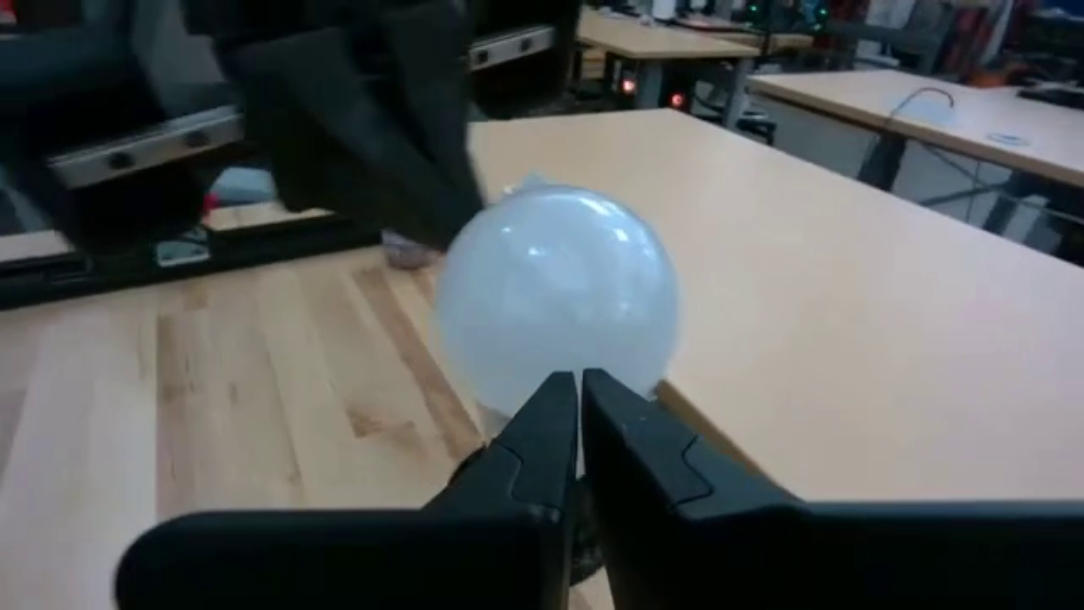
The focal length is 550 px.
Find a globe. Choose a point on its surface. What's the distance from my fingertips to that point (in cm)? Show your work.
Where the fingertips would meet: pixel (591, 393), depth ≈ 10.9 cm
Globe: pixel (558, 295), depth ≈ 12.8 cm
Ahead = object depth - fingertip depth = 12.8 - 10.9 = 1.9 cm
Right of the fingertips ≈ -0.6 cm
Down from the fingertips ≈ -1.9 cm
Distance = √(ahead² + right² + down²) = √(1.9² + (-0.6)² + (-1.9)²) = 2.8 cm
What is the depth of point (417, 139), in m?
0.158
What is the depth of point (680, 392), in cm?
50.3
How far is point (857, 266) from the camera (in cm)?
73.6
